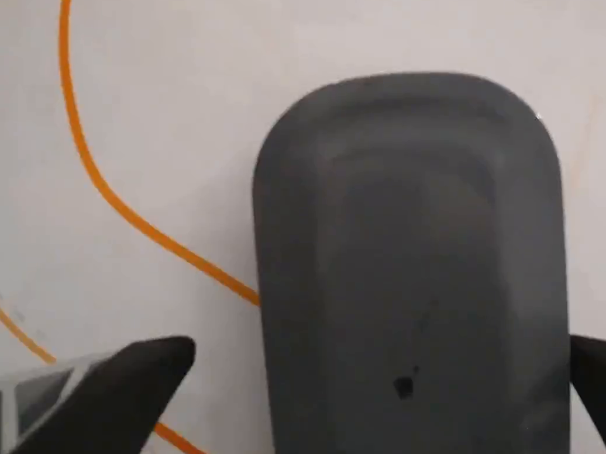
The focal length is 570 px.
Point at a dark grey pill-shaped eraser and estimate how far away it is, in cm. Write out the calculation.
Pixel: (413, 344)
Opposite edges: (266, 374), (569, 355)
Apparent size = sqrt((569 - 266)**2 + (374 - 355)**2) = 304 px
True size ~ 5.9 cm
Depth = focal length * true size / apparent size = 570 * 5.9 / 304 = 11.1 cm
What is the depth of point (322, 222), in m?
0.104
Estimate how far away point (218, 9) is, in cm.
12.5
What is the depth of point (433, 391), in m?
0.106
